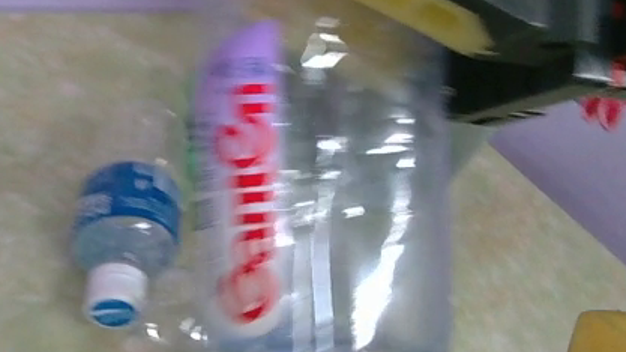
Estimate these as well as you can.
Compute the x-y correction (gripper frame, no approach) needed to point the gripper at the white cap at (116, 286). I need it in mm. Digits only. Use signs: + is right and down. [-83, 155]
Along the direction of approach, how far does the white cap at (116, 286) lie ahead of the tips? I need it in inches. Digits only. 6
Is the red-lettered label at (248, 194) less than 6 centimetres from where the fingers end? Yep.
